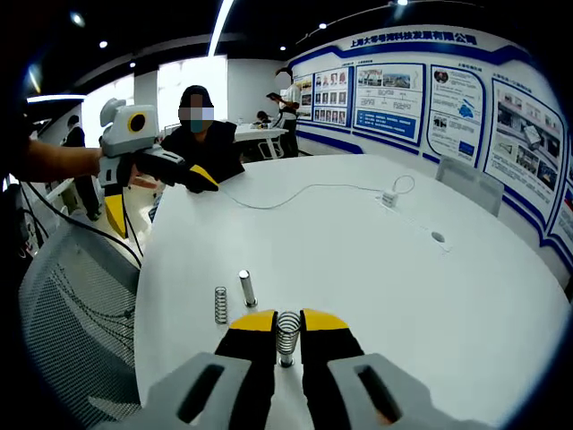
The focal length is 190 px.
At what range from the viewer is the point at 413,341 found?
163 millimetres

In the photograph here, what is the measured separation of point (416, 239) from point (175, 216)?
560mm

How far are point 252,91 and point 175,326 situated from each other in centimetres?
481.9

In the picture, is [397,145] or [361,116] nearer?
[397,145]

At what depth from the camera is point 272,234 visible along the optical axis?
0.355 m

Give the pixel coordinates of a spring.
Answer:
(287,332)

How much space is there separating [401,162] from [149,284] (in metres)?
2.584

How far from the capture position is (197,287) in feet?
0.786

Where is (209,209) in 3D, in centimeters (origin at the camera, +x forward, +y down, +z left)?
(43.4, -3.1, 19.6)

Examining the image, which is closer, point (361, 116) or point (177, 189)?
point (177, 189)

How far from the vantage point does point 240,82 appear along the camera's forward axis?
3448mm

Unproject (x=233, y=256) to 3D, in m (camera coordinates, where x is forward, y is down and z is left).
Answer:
(0.299, 0.058, 0.094)

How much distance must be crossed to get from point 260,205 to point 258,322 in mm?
382

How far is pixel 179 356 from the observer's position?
0.148 metres

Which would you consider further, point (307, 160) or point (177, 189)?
point (307, 160)

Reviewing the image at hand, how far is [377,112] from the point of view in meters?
2.066

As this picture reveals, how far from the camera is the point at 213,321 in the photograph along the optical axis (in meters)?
0.198

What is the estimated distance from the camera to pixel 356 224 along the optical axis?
387 mm
